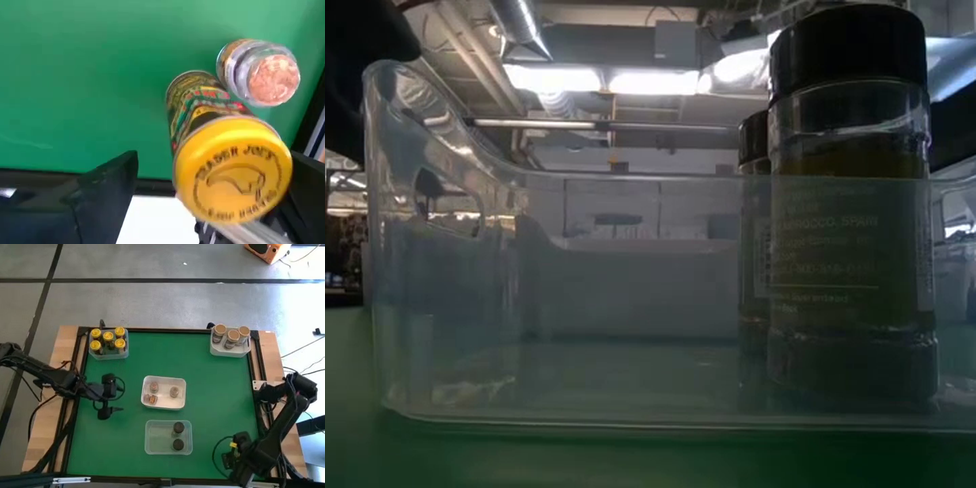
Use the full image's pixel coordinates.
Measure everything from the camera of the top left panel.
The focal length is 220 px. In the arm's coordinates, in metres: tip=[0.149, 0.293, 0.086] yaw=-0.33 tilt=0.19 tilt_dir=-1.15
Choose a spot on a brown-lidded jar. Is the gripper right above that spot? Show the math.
Brown-lidded jar: at (261, 71)
Where the gripper would land: (213, 158)
Gap right in the picture ≈ 0.033 m
Gap up in the picture ≈ 0.033 m
Picture right, in the arm's axes = (cos(yaw), sin(yaw)) = (cos(-0.33), sin(-0.33)) = (0.946, -0.324)
Picture up, in the arm's axes = (-sin(yaw), cos(yaw)) = (0.324, 0.946)
Move = gap right × picture right + gap up × picture up = 0.033 × (0.946, -0.324) + 0.033 × (0.324, 0.946) = (0.042, 0.021) m
Target = tip + move = (0.149, 0.293) + (0.042, 0.021) = (0.191, 0.314) m
Length of the move = √(0.042² + 0.021²) = 0.047 m
Lined up (within 0.02 m)? 0.047 ≥ 0.02, so no
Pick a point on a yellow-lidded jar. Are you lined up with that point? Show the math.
Yellow-lidded jar: at (231, 172)
Where the gripper would land: (213, 158)
Gap right in the picture ≈ 0.001 m
Gap up in the picture ≈ 0.011 m (measured in the arm's xy plane; from this camera angle, the point appears below the landing spot)
Picture right, in the arm's axes = (cos(yaw), sin(yaw)) = (cos(-0.33), sin(-0.33)) = (0.946, -0.324)
Picture up, in the arm's axes = (-sin(yaw), cos(yaw)) = (0.324, 0.946)
Move = gap right × picture right + gap up × picture up = 0.001 × (0.946, -0.324) + 0.011 × (0.324, 0.946) = (0.005, 0.010) m
Target = tip + move = (0.149, 0.293) + (0.005, 0.010) = (0.154, 0.303) m
Length of the move = √(0.005² + 0.010²) = 0.011 m
Lined up (within 0.02 m)? 0.011 < 0.02, so yes
